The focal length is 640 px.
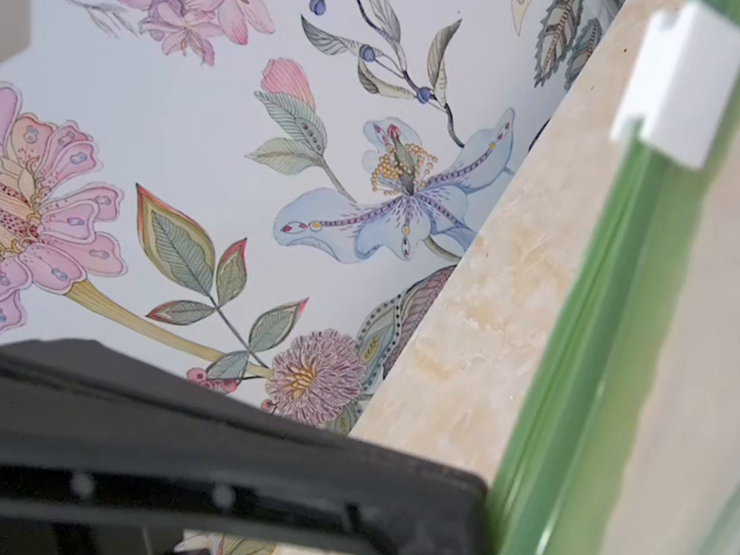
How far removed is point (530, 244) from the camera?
1.599 ft

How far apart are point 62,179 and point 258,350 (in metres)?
0.177

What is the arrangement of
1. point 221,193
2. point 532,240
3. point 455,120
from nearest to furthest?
point 532,240, point 221,193, point 455,120

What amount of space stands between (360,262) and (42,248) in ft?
0.744

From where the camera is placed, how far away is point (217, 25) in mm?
502

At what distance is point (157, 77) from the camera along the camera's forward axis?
49.8 centimetres

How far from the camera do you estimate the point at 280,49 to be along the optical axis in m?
0.518

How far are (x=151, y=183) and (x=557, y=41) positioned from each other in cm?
36.6

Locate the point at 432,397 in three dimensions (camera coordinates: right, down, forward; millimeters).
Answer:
(51, 87, 485)

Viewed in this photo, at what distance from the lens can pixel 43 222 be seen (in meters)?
0.496

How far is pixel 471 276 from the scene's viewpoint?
0.528 metres

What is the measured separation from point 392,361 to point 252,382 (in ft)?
0.412

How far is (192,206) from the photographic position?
1.724 feet

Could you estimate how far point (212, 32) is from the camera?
0.503 metres

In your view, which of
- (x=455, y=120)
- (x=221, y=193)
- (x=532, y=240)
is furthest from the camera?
(x=455, y=120)

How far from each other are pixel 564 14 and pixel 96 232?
0.426 metres

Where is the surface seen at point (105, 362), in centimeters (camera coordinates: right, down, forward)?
(-3.7, 1.3, 10.3)

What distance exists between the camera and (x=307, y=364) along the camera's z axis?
58.7 cm

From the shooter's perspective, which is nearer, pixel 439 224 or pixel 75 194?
pixel 75 194

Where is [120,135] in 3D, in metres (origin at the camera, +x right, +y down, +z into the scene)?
(-0.162, -0.087, 0.500)

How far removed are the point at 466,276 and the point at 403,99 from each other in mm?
147

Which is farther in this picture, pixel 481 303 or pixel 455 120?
pixel 455 120

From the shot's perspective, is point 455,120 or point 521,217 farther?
point 455,120
